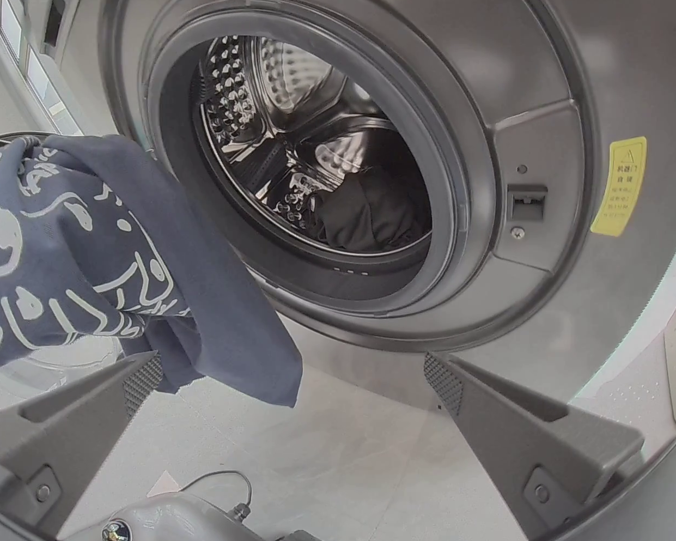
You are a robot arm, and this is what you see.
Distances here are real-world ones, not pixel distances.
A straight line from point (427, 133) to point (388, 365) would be 33.5 cm long.
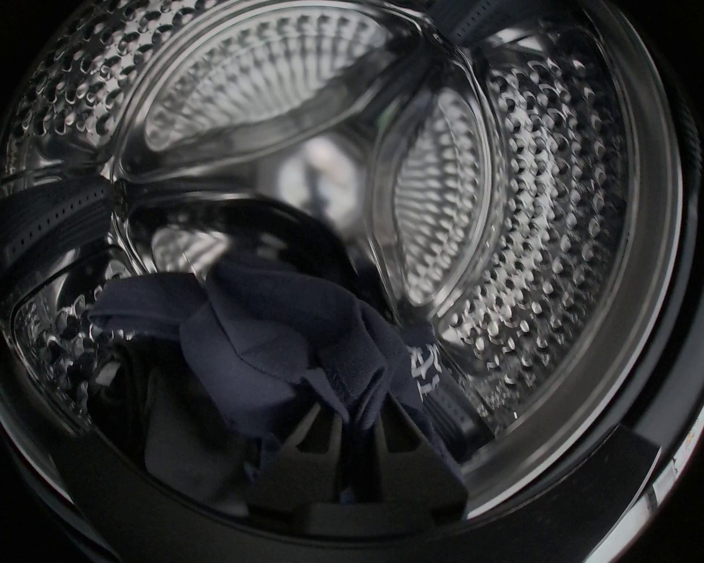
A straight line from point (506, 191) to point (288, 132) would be 28.1 cm long.
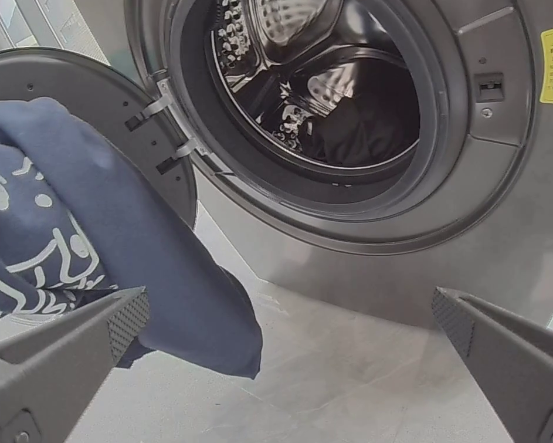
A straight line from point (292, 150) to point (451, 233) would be 25.5 cm long.
